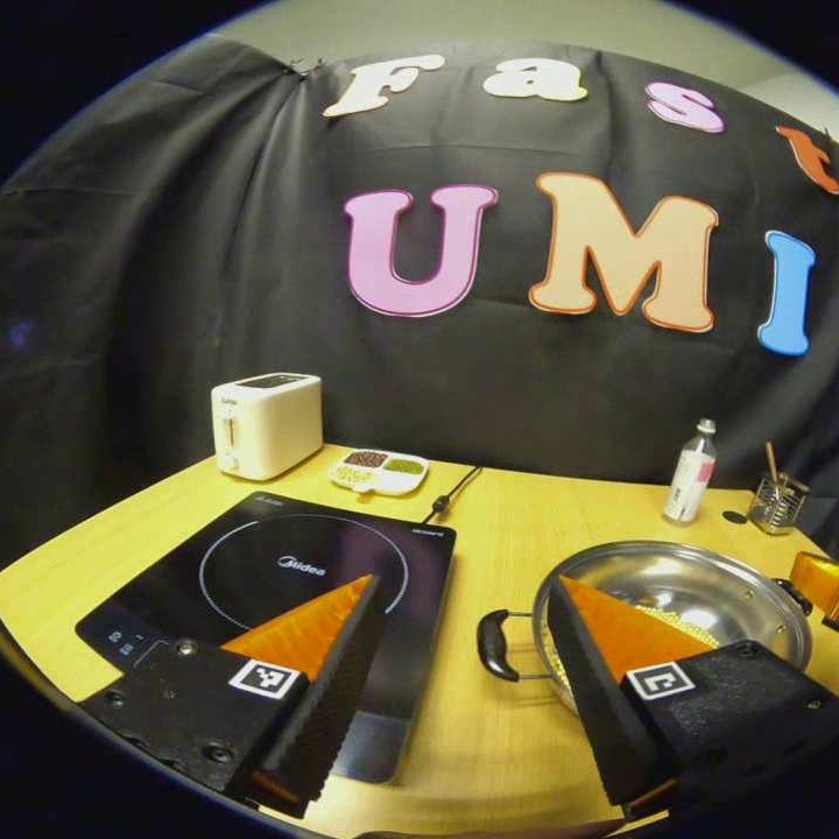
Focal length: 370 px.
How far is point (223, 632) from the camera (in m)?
0.185
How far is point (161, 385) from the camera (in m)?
0.587
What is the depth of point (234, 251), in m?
0.631
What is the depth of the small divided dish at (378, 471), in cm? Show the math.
True size ≈ 15.6 cm
Edge pixels: (332, 469), (425, 476)
Apparent size = √((425 - 332)² + (476 - 469)²) = 93 px
Distance = focal length · true size / apparent size = 370 · 15.6 / 93 = 62.1 cm
